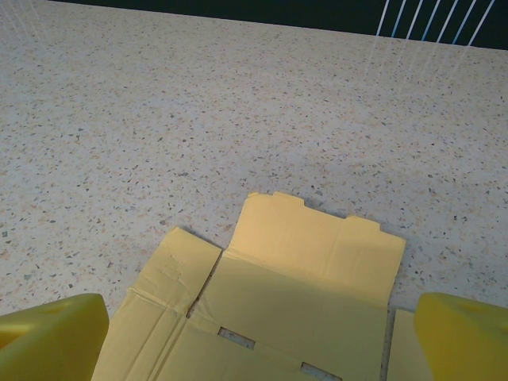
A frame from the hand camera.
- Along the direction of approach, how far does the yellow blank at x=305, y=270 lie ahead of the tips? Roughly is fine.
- about 3 inches
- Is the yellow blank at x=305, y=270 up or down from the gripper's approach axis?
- down
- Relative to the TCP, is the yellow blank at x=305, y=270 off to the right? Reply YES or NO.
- YES
